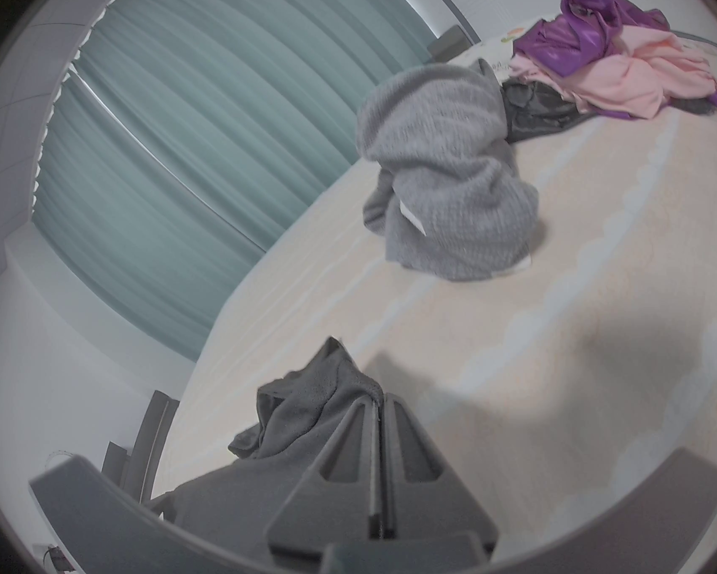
**Question:** In this image, which is closer: point x=217, y=266 or point x=395, y=197?
**Answer:** Point x=395, y=197

**Question:** What's the distance from my viewpoint to point x=175, y=331? In inches, please.
**Answer:** 68.0 inches

**Question:** Is the camera more than 3.1 inches away from point x=498, y=107? True or false?
**Answer:** True

